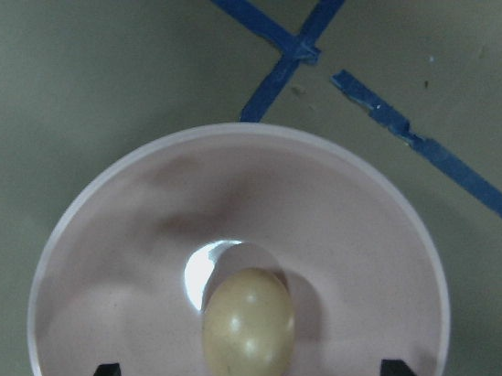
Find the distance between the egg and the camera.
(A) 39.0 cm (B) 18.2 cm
(B)
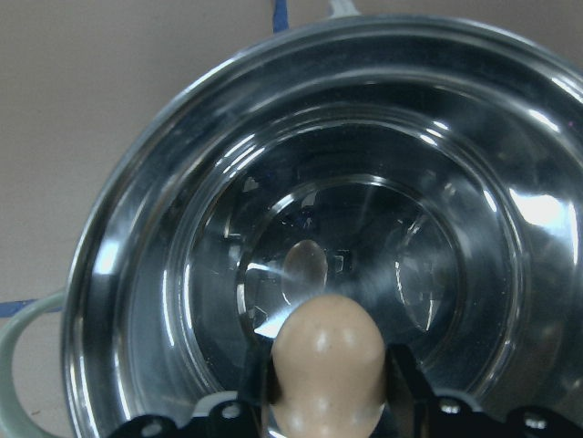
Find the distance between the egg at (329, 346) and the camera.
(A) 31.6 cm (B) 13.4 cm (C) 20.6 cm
(B)
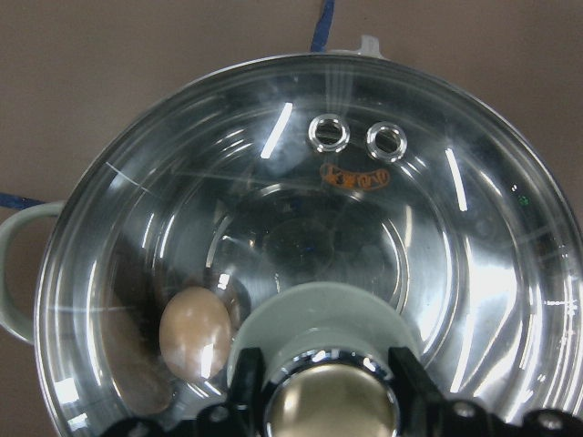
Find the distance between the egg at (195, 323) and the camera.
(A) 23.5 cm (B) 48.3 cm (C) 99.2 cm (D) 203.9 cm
(A)
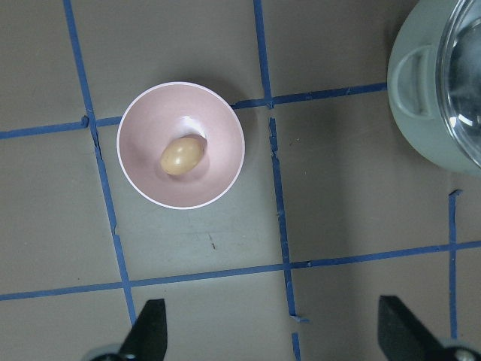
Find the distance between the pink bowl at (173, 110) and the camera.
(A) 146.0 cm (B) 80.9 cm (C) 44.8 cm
(C)
